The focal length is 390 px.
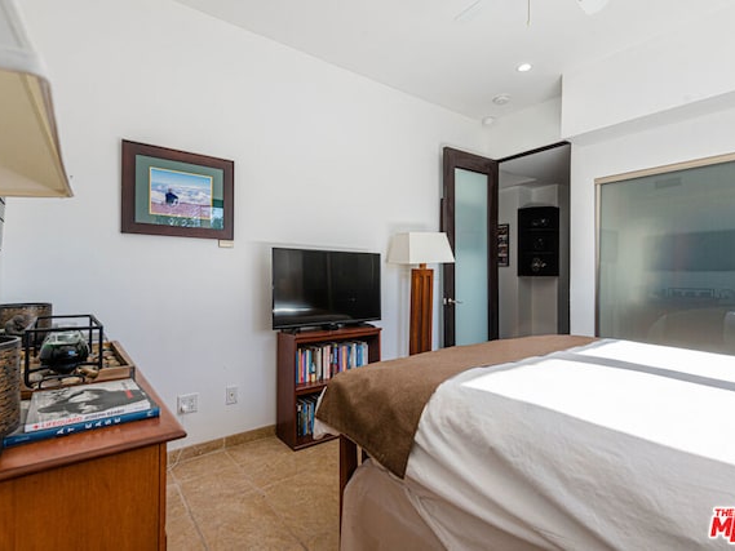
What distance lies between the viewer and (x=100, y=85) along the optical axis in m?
2.11

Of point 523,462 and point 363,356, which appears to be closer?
point 523,462

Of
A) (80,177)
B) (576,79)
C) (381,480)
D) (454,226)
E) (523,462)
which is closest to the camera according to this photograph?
(523,462)

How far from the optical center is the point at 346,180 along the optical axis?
3.13 meters

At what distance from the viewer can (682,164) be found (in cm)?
282

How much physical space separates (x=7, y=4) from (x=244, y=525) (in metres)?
2.03

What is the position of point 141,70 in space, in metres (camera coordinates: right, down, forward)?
(-1.34, -1.21, 2.24)

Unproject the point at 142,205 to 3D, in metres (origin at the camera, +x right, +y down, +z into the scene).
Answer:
(-1.32, -0.41, 2.22)

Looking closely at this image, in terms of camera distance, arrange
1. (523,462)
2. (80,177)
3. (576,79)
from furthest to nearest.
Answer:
(576,79) → (80,177) → (523,462)

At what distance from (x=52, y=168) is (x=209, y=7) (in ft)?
7.96

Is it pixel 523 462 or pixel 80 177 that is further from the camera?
pixel 80 177

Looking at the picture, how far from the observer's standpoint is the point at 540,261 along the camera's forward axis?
18.8ft

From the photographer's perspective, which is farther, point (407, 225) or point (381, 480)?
point (407, 225)

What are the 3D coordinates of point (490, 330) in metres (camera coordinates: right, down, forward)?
(1.28, 0.58, 4.08)

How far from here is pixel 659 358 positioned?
63.2 inches

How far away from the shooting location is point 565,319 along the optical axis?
5728 mm

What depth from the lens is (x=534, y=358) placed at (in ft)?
5.20

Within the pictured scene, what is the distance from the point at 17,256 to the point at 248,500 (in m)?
1.70

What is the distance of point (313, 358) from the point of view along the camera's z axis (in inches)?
107

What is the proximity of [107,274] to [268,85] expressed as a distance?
1658 millimetres

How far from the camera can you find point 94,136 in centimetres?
209

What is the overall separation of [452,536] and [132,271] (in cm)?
209

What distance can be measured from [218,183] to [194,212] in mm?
251
